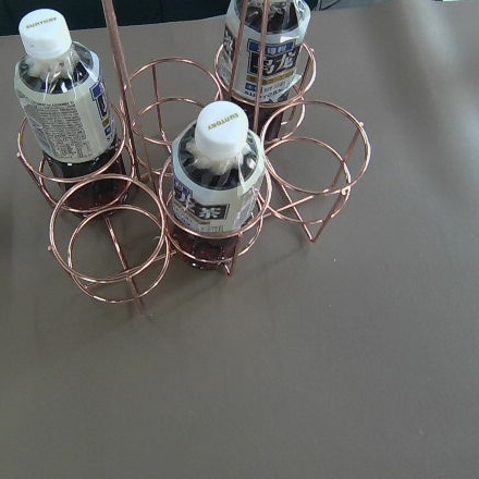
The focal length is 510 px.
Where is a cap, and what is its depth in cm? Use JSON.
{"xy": [44, 29], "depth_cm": 32.0}
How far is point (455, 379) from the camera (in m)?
0.440
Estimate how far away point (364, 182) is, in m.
0.518
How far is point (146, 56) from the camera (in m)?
0.584
